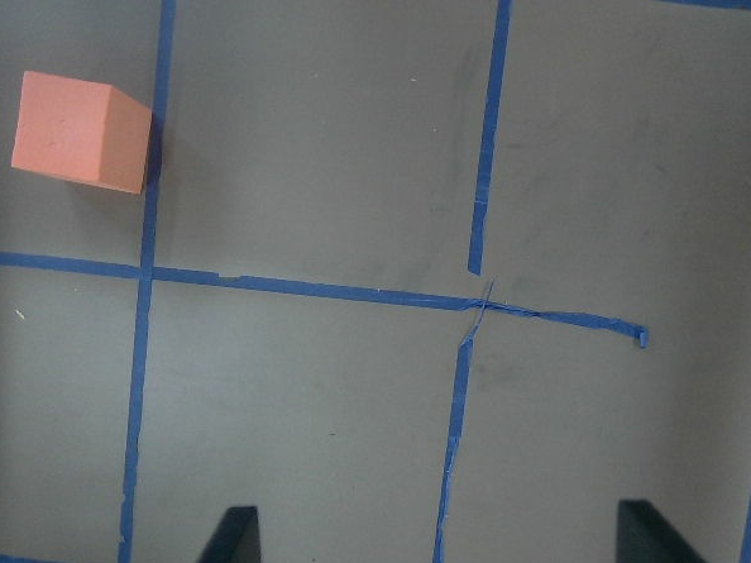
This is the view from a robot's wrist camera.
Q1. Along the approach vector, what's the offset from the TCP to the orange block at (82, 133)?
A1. About 22.2 centimeters

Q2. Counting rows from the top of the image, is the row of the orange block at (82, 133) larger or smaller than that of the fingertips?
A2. Smaller

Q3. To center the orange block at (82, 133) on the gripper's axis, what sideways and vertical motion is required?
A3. Left: 20.8 centimeters, up: 14.4 centimeters

